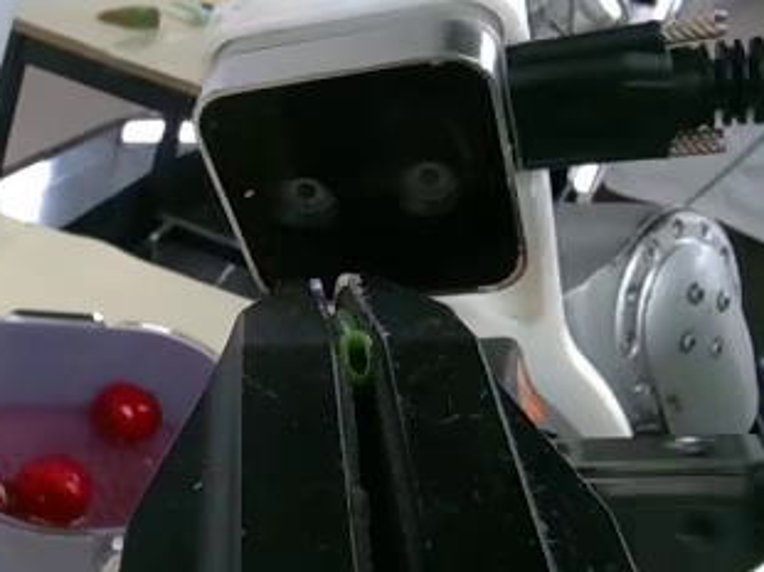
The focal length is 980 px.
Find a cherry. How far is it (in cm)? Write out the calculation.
Pixel: (129, 415)
Endpoints: (92, 414), (161, 414)
Span in the image = 161 − 92 = 69 px
Real span ≈ 3.2 cm
Depth = focal length × real span ÷ span in the image = 980 × 3.2 ÷ 69 = 45.4 cm
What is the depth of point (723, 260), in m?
0.24
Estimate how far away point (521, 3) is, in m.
0.13
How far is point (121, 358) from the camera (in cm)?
46.9
